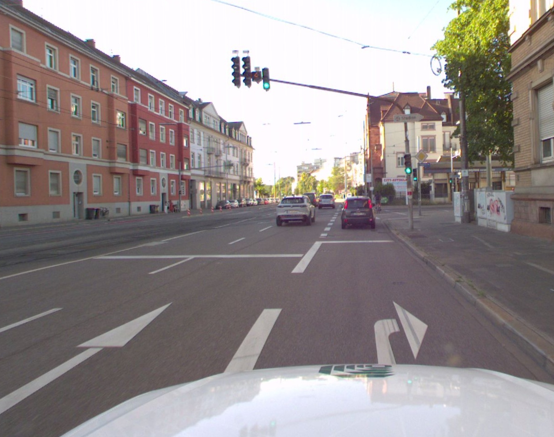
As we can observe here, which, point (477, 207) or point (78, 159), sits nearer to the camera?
point (477, 207)

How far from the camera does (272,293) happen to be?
7.36 metres

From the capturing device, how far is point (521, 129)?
12.9 meters

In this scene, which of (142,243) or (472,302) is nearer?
(472,302)

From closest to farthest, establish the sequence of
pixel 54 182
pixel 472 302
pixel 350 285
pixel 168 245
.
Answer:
pixel 472 302 → pixel 350 285 → pixel 168 245 → pixel 54 182

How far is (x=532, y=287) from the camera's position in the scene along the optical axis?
20.1 ft

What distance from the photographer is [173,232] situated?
71.8 ft

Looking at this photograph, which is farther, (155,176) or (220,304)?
(155,176)

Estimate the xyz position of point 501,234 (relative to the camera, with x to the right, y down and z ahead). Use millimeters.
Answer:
(7193, 532, 13255)

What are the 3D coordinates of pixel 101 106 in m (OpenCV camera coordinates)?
(-16.41, -10.80, 46.05)

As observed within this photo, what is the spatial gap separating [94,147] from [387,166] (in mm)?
42969

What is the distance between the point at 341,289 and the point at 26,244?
15327 millimetres

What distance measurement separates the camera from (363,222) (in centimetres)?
2000

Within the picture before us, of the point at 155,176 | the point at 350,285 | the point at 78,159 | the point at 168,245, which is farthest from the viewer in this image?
the point at 155,176

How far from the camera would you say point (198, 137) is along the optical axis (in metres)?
73.9

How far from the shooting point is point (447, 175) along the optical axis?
166ft

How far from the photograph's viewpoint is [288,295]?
717cm

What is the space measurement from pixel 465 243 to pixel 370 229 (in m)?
8.31

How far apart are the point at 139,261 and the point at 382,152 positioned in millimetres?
64650

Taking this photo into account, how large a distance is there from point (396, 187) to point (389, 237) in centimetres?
4873

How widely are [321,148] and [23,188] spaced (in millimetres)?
39501

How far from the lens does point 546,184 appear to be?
11.1 m

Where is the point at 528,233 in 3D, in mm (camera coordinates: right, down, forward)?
(7525, 481, 12294)
